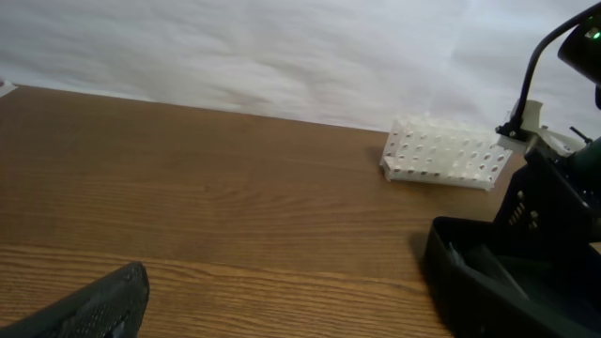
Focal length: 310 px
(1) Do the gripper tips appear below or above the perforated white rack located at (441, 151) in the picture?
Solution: The gripper tips appear below the perforated white rack located at (441, 151) in the picture.
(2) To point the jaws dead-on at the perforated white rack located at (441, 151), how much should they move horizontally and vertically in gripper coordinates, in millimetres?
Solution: It's 202 millimetres to the right and 108 millimetres down in the gripper's frame.
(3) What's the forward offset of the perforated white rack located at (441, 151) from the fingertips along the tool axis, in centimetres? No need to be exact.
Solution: Approx. 37 centimetres.
